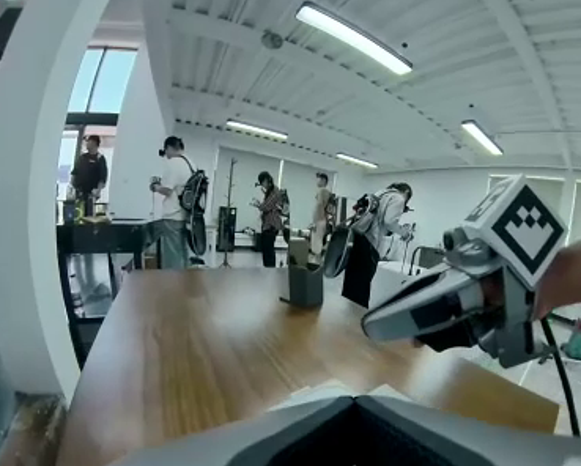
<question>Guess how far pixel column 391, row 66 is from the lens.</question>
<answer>~195.4 centimetres</answer>
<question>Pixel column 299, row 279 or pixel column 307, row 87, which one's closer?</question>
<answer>Pixel column 299, row 279</answer>
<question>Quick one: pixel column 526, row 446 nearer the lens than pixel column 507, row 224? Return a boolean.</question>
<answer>True</answer>
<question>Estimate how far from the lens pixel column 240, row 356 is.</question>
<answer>~34.5 centimetres</answer>
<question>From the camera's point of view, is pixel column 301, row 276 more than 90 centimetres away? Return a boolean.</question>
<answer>False</answer>
